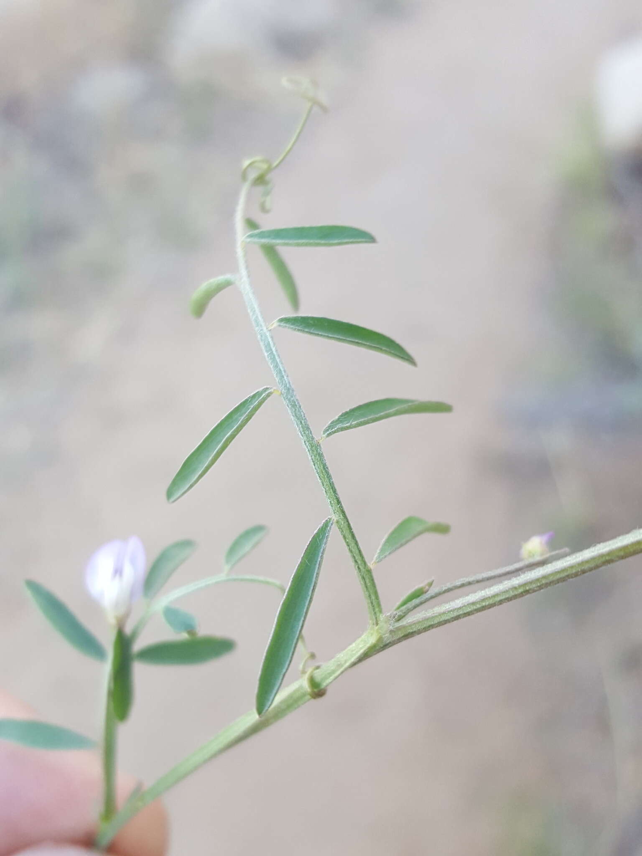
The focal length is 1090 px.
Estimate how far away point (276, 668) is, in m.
0.09
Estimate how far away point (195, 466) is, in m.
0.09
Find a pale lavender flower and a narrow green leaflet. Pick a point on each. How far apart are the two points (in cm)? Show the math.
Pale lavender flower: pixel (116, 577), depth ≈ 10.3 cm
Narrow green leaflet: pixel (292, 618), depth ≈ 8.5 cm
Offset in the image plane ≈ 1.7 cm
Depth offset = 10.3 - 8.5 = 1.8 cm
Straight-line distance = √(offset in the image plane² + depth offset²) = √(1.7² + 1.8²) = 2.5 cm
